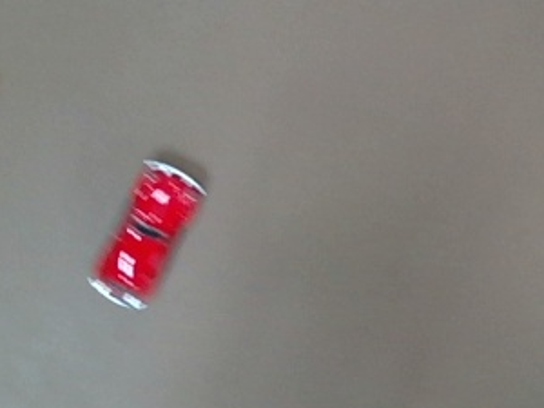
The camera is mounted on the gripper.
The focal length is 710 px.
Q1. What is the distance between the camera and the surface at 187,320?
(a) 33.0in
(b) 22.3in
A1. b

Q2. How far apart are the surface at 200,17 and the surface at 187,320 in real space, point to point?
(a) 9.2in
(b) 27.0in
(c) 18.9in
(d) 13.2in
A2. a

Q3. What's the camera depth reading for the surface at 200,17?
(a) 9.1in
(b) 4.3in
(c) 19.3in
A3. c

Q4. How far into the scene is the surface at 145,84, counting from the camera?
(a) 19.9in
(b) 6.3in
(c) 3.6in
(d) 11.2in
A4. a

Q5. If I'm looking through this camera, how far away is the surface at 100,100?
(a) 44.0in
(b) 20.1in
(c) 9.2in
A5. b

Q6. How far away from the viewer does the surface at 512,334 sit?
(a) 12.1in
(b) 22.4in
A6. b

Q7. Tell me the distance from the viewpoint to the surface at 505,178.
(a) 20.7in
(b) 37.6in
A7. a

